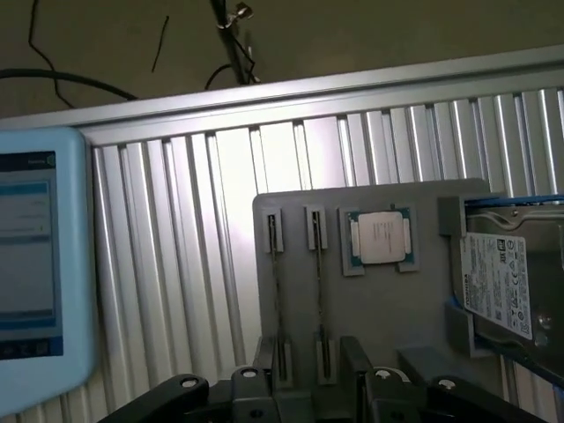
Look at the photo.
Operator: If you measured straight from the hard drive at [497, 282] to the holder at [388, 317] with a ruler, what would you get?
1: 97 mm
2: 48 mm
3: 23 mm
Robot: 1: 97 mm
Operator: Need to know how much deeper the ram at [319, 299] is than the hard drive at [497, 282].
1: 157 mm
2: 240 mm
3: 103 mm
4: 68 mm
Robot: 4: 68 mm
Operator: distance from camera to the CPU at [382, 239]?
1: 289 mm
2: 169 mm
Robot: 1: 289 mm
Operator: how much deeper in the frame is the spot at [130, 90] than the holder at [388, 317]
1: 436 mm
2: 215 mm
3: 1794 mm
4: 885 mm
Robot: 4: 885 mm
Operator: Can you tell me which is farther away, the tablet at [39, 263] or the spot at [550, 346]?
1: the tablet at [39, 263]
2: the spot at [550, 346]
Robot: 1: the tablet at [39, 263]
